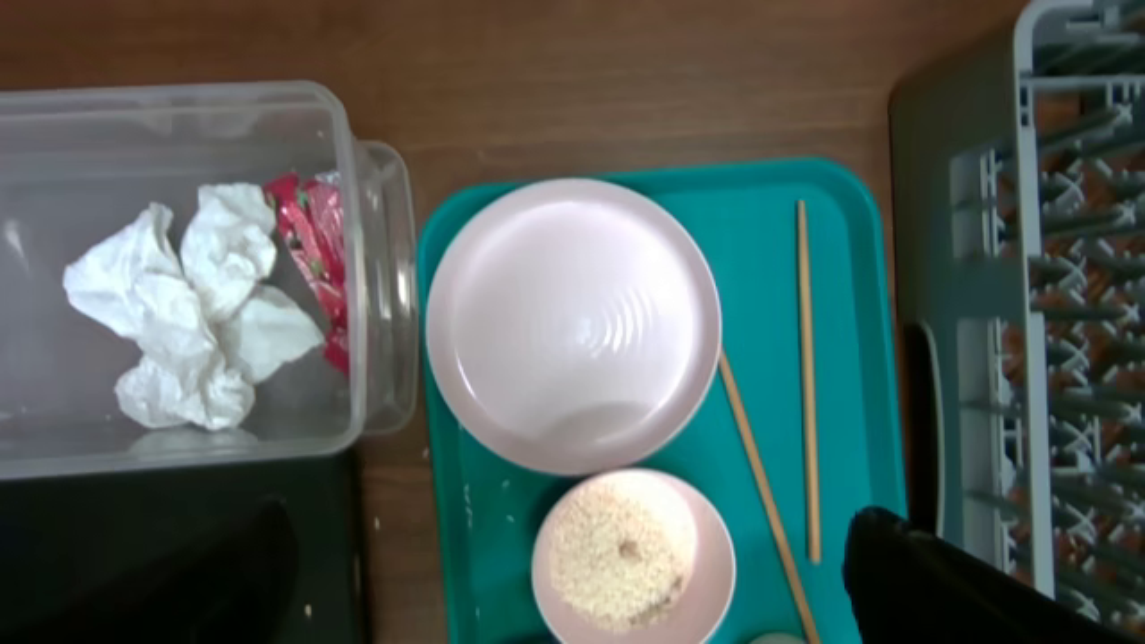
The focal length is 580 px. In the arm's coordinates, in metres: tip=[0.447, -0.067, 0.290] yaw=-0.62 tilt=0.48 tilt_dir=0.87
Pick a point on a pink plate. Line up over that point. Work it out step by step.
Pink plate: at (575, 303)
Going straight down, the gripper lands at: (554, 387)
Gap right in the picture ≈ 0.012 m
Gap up in the picture ≈ 0.055 m
Picture right, in the arm's axes = (cos(yaw), sin(yaw)) = (cos(-0.62), sin(-0.62)) = (0.814, -0.581)
Picture up, in the arm's axes = (-sin(yaw), cos(yaw)) = (0.581, 0.814)
Move = gap right × picture right + gap up × picture up = 0.012 × (0.814, -0.581) + 0.055 × (0.581, 0.814) = (0.042, 0.038) m
Target = tip + move = (0.447, -0.067) + (0.042, 0.038) = (0.489, -0.029) m
Distance to move = √(0.042² + 0.038²) = 0.057 m
Lined up before the move (within 0.02 m)? 0.057 ≥ 0.02, so no
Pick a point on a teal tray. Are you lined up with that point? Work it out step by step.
Teal tray: at (729, 203)
Going straight down, the gripper lands at: (554, 387)
Gap right in the picture ≈ 0.115 m
Gap up in the picture ≈ 0.124 m
Picture right, in the arm's axes = (cos(yaw), sin(yaw)) = (cos(-0.62), sin(-0.62)) = (0.814, -0.581)
Picture up, in the arm's axes = (-sin(yaw), cos(yaw)) = (0.581, 0.814)
Move = gap right × picture right + gap up × picture up = 0.115 × (0.814, -0.581) + 0.124 × (0.581, 0.814) = (0.166, 0.034) m
Target = tip + move = (0.447, -0.067) + (0.166, 0.034) = (0.613, -0.033) m
Distance to move = √(0.166² + 0.034²) = 0.169 m
Lined up (within 0.02 m)? 0.169 ≥ 0.02, so no
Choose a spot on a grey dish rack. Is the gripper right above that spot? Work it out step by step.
Grey dish rack: at (1020, 115)
Going straight down, the gripper lands at: (554, 387)
Gap right in the picture ≈ 0.237 m
Gap up in the picture ≈ 0.148 m
Picture right, in the arm's axes = (cos(yaw), sin(yaw)) = (cos(-0.62), sin(-0.62)) = (0.814, -0.581)
Picture up, in the arm's axes = (-sin(yaw), cos(yaw)) = (0.581, 0.814)
Move = gap right × picture right + gap up × picture up = 0.237 × (0.814, -0.581) + 0.148 × (0.581, 0.814) = (0.279, -0.017) m
Target = tip + move = (0.447, -0.067) + (0.279, -0.017) = (0.726, -0.084) m
Distance to move = √(0.279² + (-0.017)²) = 0.280 m
Lined up (within 0.02 m)? 0.280 ≥ 0.02, so no
